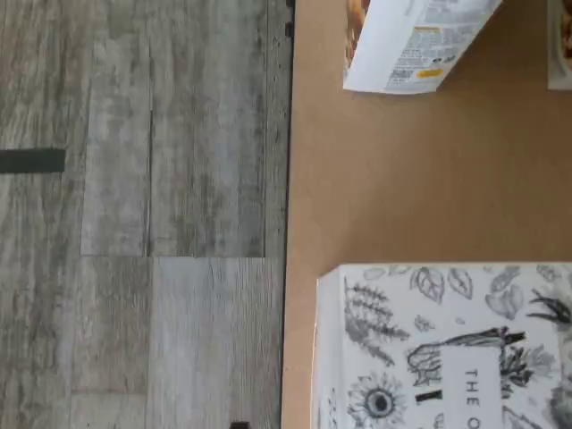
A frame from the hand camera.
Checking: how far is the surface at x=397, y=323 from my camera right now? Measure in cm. 14.0 cm
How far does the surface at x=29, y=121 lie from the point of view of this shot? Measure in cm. 41.0 cm
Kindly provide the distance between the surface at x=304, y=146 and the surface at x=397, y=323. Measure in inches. 8.2 in
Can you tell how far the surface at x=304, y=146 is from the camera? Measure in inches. 13.2 in
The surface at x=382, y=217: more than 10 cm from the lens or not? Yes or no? Yes
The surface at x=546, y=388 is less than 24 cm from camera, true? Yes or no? Yes
